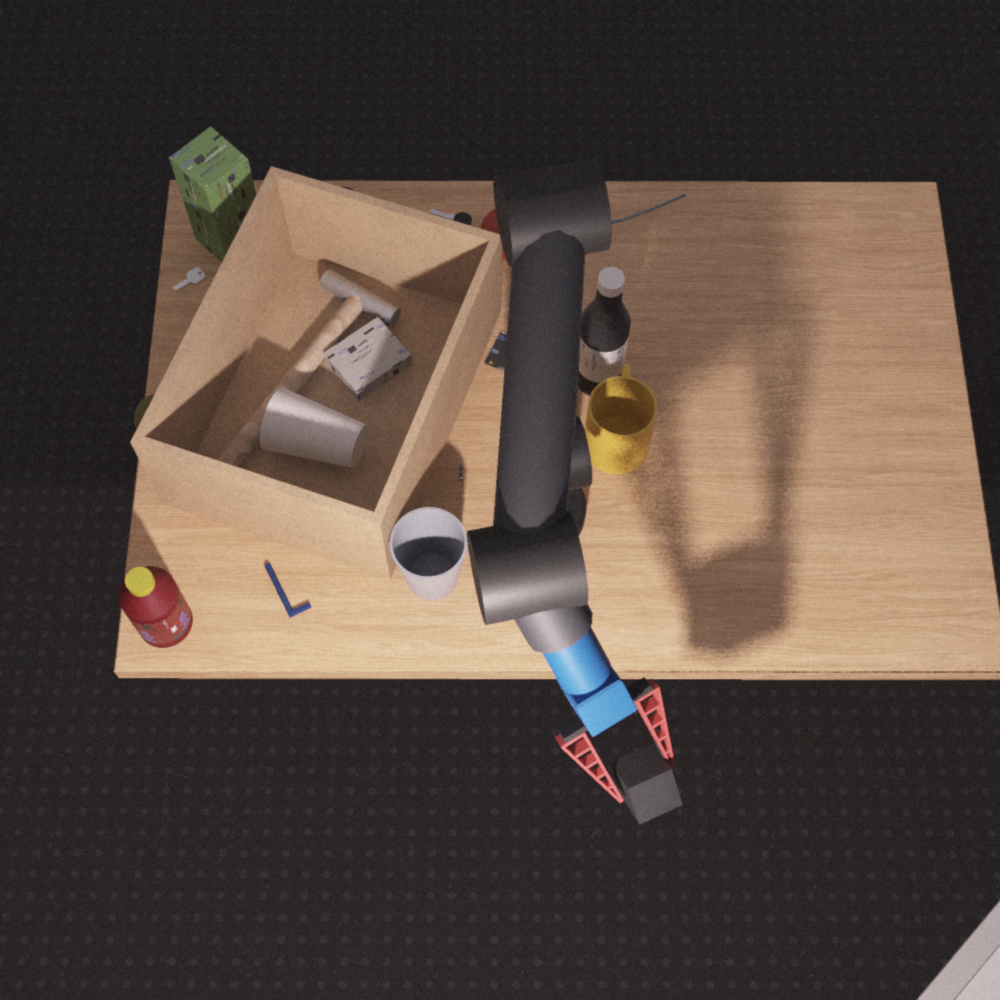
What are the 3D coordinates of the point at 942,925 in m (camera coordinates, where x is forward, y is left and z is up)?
(2.288, -0.699, -0.672)

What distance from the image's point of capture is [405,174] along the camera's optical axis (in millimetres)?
2873

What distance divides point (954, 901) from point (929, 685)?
1.168 feet

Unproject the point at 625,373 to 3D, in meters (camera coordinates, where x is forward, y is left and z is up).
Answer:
(1.750, -0.152, 0.153)

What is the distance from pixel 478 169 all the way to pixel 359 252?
3.549 ft

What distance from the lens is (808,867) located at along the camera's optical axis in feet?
7.63

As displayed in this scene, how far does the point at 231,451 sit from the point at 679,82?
5.239 ft

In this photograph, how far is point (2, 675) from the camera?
8.038ft

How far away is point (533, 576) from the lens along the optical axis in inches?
46.44

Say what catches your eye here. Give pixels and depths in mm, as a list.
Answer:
- cup (311, 430): 1736 mm
- bottle (155, 606): 1606 mm

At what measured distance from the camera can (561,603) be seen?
119.9 centimetres

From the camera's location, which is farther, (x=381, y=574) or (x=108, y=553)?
(x=108, y=553)

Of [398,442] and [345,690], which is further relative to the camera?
[345,690]

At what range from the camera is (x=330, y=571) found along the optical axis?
5.710 feet

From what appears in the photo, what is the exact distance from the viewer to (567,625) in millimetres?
1217

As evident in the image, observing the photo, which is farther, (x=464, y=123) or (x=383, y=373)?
(x=464, y=123)

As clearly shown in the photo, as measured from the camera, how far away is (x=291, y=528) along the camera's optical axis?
66.64 inches

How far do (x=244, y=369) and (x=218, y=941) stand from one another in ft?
3.17
